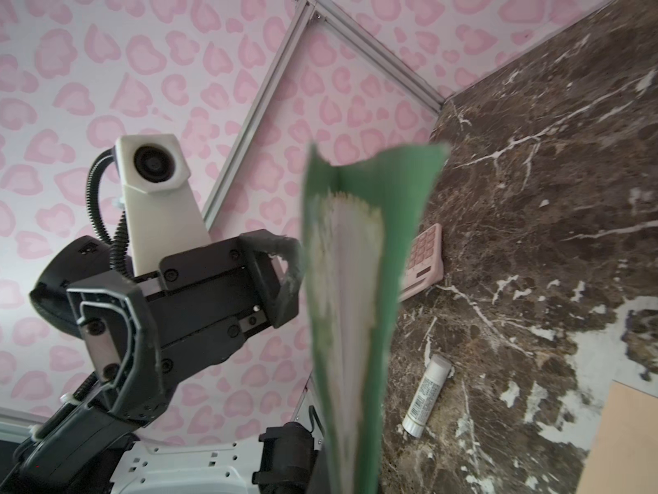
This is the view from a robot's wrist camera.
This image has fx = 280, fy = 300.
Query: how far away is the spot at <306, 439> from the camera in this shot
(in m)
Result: 0.416 m.
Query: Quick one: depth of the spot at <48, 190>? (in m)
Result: 0.584 m.
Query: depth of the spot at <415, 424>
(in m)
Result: 0.344 m.
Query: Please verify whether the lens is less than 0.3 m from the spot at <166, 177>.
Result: Yes.
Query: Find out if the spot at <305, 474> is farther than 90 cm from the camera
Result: No.
